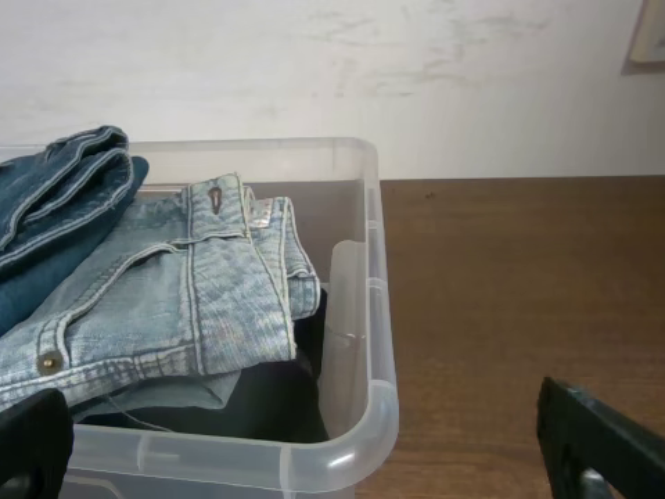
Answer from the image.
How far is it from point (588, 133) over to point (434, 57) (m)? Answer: about 0.223 meters
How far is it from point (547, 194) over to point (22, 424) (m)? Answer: about 0.613 meters
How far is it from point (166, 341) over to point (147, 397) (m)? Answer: about 0.032 meters
